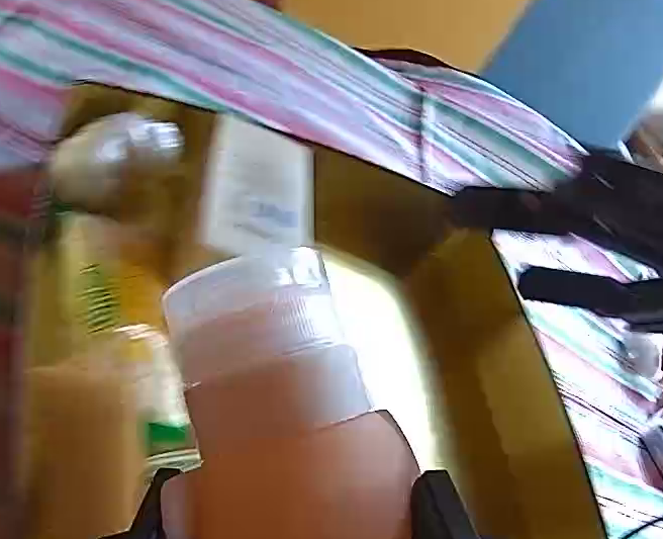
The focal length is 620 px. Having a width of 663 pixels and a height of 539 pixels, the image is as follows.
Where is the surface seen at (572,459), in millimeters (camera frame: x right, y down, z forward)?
(135, 103, 314)

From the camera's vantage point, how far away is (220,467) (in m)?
0.106

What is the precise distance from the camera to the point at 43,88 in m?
0.344

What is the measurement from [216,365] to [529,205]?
140mm

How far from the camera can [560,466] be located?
0.319 m

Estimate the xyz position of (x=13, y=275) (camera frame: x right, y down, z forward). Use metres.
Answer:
(-0.144, 0.001, 0.257)

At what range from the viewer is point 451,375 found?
382 mm

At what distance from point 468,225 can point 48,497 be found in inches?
6.80

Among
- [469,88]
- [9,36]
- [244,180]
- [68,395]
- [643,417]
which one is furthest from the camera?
[469,88]

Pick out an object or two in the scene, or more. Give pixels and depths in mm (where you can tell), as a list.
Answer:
- gold box (526, 413): 349 mm
- clear cap (258, 307)
- yellow bottle (112, 261): 257 mm
- cream carton (259, 195): 286 mm

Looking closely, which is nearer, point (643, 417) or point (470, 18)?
point (643, 417)

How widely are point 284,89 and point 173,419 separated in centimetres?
32.9

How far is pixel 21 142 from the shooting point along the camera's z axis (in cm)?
30.9

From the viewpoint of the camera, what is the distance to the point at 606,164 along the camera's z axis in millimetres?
190

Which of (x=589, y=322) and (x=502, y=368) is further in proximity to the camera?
(x=589, y=322)

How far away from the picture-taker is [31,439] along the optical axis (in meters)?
0.160

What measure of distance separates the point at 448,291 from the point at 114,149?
0.242 m

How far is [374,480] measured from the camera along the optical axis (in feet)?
0.352
